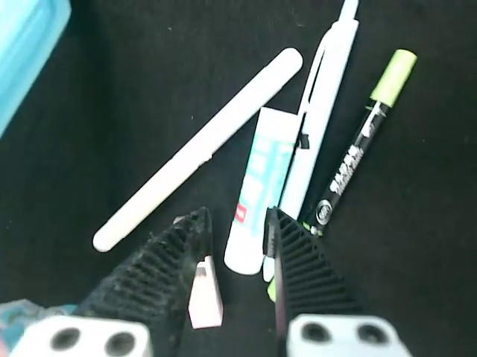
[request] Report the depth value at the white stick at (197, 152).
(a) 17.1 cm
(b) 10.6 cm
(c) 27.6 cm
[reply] (a) 17.1 cm
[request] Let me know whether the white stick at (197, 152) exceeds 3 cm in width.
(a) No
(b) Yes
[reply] (a) No
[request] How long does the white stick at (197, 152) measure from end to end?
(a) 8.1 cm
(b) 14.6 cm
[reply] (b) 14.6 cm
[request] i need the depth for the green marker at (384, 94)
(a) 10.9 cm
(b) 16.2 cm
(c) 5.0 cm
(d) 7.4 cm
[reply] (b) 16.2 cm
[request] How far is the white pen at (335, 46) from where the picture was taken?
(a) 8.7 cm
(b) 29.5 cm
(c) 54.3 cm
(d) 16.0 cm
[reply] (d) 16.0 cm
